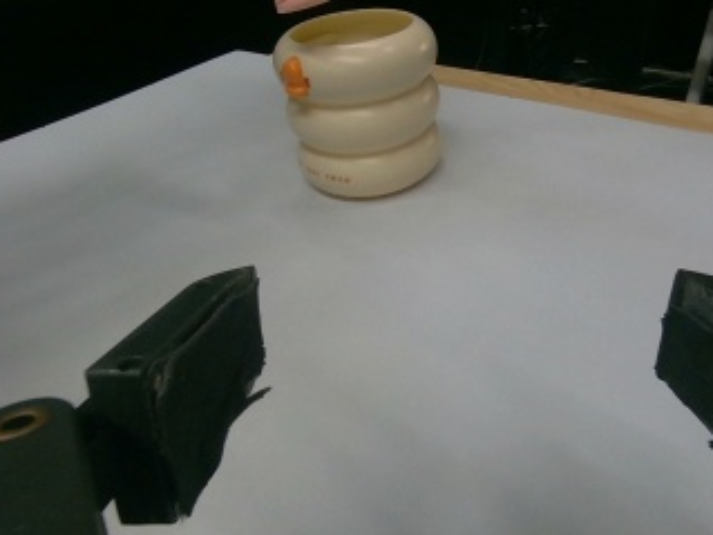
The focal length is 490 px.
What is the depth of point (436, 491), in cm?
17.6
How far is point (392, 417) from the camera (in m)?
0.200
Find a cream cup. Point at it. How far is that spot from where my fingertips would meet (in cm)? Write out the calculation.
Where the fingertips would meet: pixel (448, 306), depth: about 11.2 cm
Cream cup: pixel (356, 54), depth: about 26.4 cm
Ahead = object depth - fingertip depth = 26.4 - 11.2 = 15.2 cm
Right of the fingertips: about -3.8 cm
Down from the fingertips: about -12.6 cm
Straight-line distance = sqrt(ahead^2 + right^2 + down^2) = sqrt(15.2^2 + (-3.8)^2 + (-12.6)^2) = 20.1 cm
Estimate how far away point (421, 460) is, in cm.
18.5
